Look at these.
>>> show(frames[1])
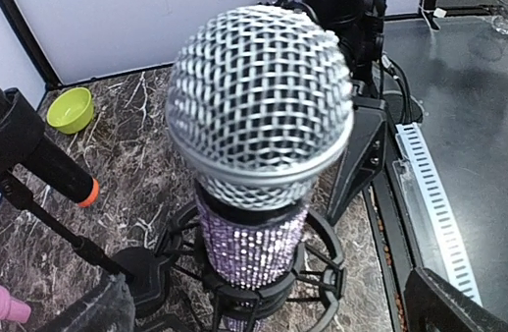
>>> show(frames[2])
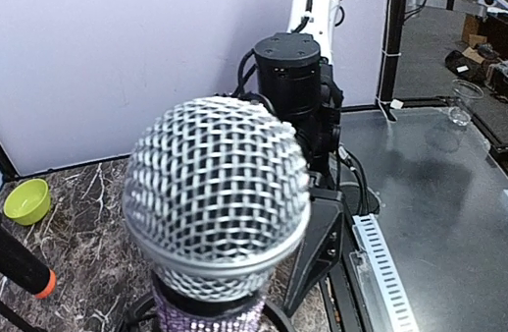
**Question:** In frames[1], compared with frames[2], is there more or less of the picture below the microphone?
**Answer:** more

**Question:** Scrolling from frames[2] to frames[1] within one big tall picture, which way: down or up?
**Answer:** down

